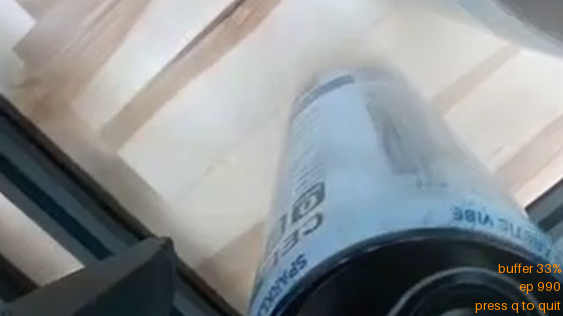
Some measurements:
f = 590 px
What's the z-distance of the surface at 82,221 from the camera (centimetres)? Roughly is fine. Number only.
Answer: 24
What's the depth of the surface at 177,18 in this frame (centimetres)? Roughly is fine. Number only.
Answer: 23
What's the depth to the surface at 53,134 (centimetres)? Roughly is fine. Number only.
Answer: 25
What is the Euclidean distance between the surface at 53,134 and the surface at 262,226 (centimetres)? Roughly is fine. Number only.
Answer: 9
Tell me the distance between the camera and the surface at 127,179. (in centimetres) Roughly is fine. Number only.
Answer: 25
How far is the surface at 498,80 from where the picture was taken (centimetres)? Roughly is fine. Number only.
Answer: 23
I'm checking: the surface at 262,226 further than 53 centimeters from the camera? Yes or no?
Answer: No.
